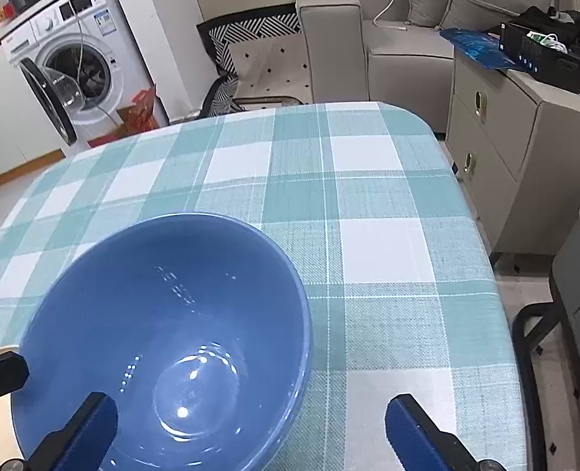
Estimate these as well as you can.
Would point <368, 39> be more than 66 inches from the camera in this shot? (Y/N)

N.

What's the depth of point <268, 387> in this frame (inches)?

6.5 inches.

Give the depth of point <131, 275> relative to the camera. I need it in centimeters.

20.0 centimeters.

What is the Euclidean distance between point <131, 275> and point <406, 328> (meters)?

0.195 meters.

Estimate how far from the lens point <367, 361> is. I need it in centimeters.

21.9 centimeters.

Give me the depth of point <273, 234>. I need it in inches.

12.3 inches.

